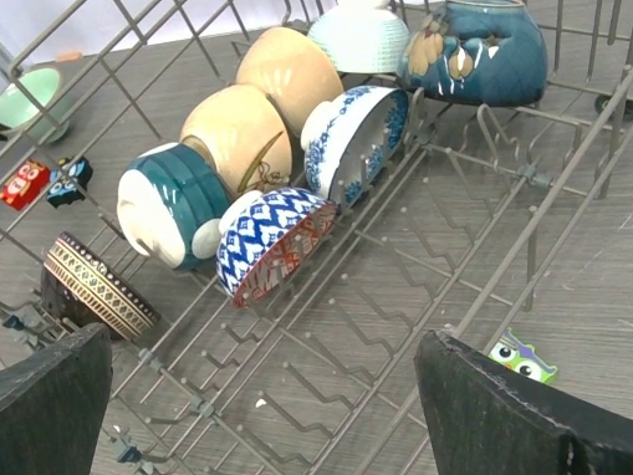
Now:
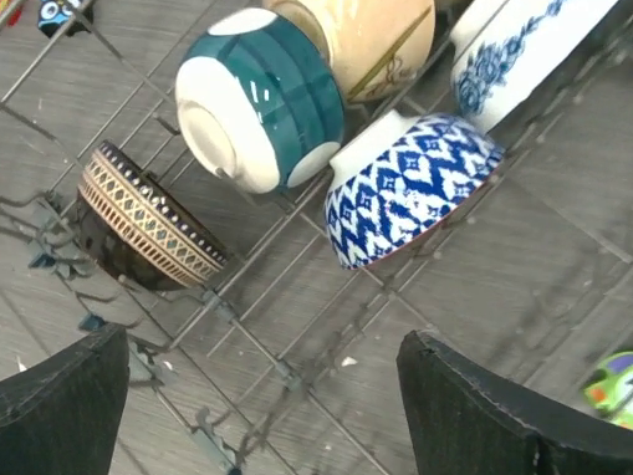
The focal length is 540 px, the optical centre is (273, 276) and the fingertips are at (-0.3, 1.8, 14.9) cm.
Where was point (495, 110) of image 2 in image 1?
[324, 180]
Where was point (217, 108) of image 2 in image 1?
[138, 202]
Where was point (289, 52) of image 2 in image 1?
[182, 160]
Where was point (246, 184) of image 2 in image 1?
[165, 257]
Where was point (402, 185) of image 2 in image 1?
[252, 223]
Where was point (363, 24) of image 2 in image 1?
[238, 143]
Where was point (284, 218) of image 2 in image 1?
[201, 289]
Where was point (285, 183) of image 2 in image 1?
[191, 251]
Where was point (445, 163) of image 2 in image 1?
[280, 206]
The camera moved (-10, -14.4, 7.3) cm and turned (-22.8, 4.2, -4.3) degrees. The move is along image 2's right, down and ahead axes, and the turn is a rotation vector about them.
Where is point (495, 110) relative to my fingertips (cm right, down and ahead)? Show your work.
Match in image 1: (324, 180)
Lens distortion: small
Corrected for the turn = (324, 180) rotated by (22.8, -4.2, 4.3) degrees = (306, -68)
Shift in x = 306 - 495 = -189 px
Pixels from centre = 306 - 273 = 33 px
Depth = (focal length · move right - pixels from centre · move ahead) / shift = (540 · (-10) - 33 · 7.3) / (-189) = (-5400 - 240.9) / (-189) = -5640.9 / (-189) = 29.8 cm
Right of the camera ≈ 12.4 cm
Down from the camera ≈ -9.3 cm
From the fingertips = (right, down, depth) - fingertips = (12.4, -9.3, 29.8) - (-0.3, 1.8, 14.9) = (12.7, -11.1, 14.9) cm
Would closing now pinch that exact spot? no
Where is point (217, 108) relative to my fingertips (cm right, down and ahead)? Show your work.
Match in image 1: (138, 202)
Lens distortion: small
Corrected for the turn = (138, 202) rotated by (22.8, -4.2, 4.3) degrees = (86, -63)
Shift in y = -63 - 108 = -171 px
Pixels from centre = -63 - 276 = -339 px
Depth = (focal length · move down - pixels from centre · move ahead) / shift = (540 · (-14.4) - (-339) · 7.3) / (-171) = (-7776 - (-2474.7)) / (-171) = -5301.3 / (-171) = 31.0 cm
Right of the camera = (x - centre x) · depth / focal length = (217 - 273) · 31.0 / 540 = -3.2 cm
Down from the camera = (y - centre y) · depth / focal length = (108 - 276) · 31.0 / 540 = -9.6 cm
From the fingertips = (right, down, depth) - fingertips = (-3.2, -9.6, 31.0) - (-0.3, 1.8, 14.9) = (-2.9, -11.4, 16.1) cm
Would closing now pinch that exact spot? no
